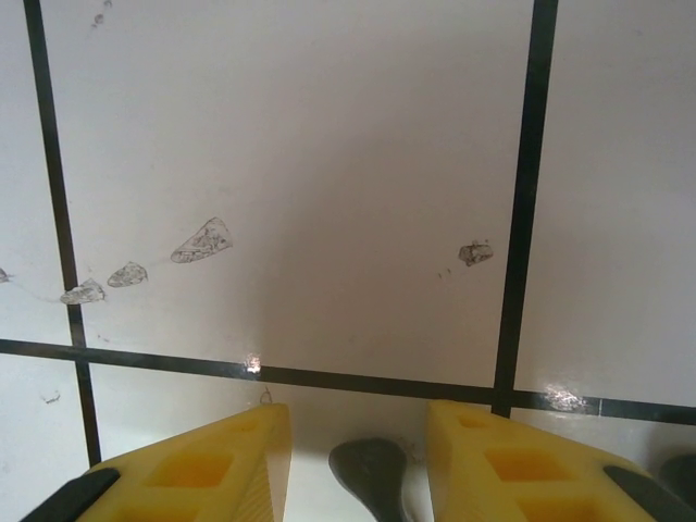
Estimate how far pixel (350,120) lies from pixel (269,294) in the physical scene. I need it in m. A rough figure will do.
0.04
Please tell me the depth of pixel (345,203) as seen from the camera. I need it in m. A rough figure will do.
0.09
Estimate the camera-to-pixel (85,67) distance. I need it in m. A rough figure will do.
0.09
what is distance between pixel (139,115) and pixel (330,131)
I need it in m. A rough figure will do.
0.04
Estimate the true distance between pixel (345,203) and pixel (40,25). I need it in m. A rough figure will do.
0.07
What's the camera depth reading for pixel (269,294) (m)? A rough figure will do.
0.09
